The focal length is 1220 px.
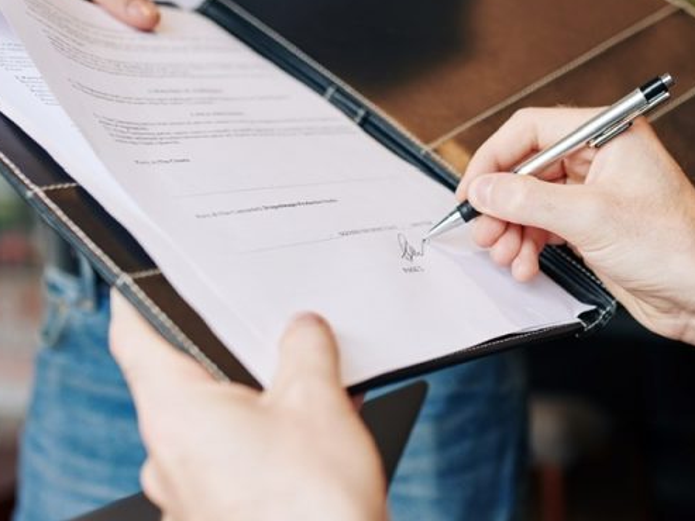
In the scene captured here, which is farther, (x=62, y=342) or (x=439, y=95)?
(x=62, y=342)

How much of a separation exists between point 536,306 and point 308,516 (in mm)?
234

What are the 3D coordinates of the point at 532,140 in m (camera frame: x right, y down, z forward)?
(0.11, -0.07, 0.72)

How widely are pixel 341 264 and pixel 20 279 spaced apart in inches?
74.6

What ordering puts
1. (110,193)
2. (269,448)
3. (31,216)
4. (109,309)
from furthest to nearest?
(31,216) → (109,309) → (110,193) → (269,448)

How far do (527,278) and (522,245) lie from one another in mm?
19

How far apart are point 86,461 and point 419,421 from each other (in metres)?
0.26

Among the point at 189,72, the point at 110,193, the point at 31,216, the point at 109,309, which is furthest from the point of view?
the point at 31,216

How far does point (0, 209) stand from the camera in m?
2.45

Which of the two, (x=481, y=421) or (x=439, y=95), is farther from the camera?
(x=481, y=421)

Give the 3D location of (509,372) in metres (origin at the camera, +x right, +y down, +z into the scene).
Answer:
(0.13, 0.09, 1.01)

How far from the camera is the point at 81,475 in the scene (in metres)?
0.98

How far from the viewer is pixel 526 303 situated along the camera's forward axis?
0.67 metres

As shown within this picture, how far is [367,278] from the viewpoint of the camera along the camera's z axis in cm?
61

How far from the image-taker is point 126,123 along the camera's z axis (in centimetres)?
63

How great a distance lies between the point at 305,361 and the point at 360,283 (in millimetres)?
95

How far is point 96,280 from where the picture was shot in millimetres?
952

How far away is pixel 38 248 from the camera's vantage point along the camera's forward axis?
7.97ft

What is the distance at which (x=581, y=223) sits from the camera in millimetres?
668

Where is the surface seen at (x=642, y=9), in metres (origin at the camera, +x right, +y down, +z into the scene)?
(0.21, -0.18, 0.84)

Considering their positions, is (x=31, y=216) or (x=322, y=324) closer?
(x=322, y=324)

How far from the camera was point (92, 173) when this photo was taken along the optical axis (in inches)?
23.1

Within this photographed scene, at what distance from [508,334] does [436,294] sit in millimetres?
42
